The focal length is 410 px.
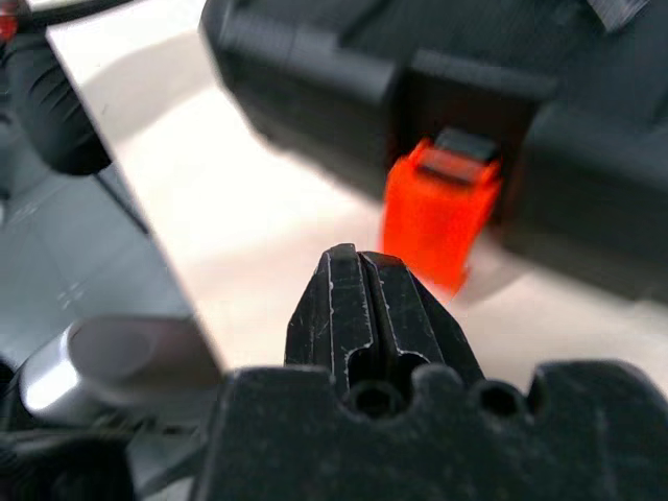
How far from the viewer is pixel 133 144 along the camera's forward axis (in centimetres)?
22.5

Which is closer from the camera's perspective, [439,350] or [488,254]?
[439,350]

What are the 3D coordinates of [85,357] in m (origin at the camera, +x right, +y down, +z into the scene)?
(-0.173, 0.079, 0.291)

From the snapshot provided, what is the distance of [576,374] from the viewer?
0.060 meters

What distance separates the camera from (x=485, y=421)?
0.177ft

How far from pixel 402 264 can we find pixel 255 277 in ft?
0.239

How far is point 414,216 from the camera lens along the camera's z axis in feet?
0.388

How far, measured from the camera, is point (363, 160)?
13.9 cm

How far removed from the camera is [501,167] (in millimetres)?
110

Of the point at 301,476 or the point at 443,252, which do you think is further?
the point at 443,252

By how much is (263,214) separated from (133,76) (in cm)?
16.3

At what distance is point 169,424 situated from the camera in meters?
0.317

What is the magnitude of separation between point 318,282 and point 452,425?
4.4cm

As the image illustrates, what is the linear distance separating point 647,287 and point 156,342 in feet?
1.040

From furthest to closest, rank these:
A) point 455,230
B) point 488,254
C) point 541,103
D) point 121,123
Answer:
point 121,123 → point 488,254 → point 455,230 → point 541,103

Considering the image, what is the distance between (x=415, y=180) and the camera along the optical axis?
0.372 feet

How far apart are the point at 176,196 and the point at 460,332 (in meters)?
0.159

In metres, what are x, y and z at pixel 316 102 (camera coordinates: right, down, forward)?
(-0.004, -0.046, 0.131)

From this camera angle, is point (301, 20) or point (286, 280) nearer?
point (301, 20)

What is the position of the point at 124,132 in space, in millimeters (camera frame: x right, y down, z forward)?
(-116, -65, 234)

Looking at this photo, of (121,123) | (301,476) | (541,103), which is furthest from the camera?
(121,123)

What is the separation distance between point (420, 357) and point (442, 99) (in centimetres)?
7.2

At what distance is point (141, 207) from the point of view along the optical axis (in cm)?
19.6
